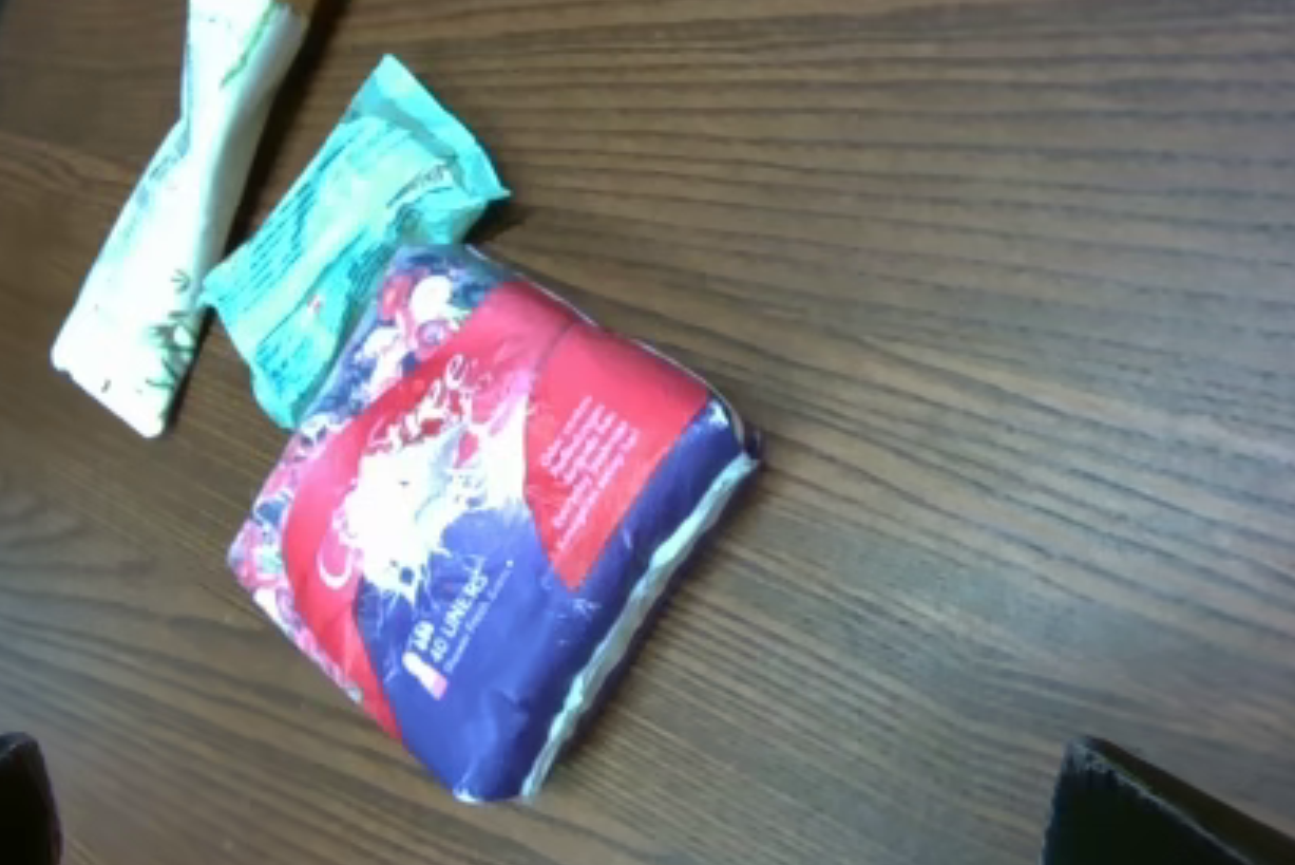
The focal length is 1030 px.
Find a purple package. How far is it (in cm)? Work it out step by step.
Pixel: (514, 467)
Endpoints: (350, 695), (598, 327)
Span in pixels = √((598 − 350)² + (695 − 327)²) = 444 px
True span ≈ 13.1 cm
Distance from the camera = focal length × true span ÷ span in pixels = 1030 × 13.1 ÷ 444 = 30.4 cm
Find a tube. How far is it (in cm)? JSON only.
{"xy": [128, 337], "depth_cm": 42.6}
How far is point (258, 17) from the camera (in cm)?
39.7
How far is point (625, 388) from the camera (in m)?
0.28
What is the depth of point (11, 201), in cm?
52.6
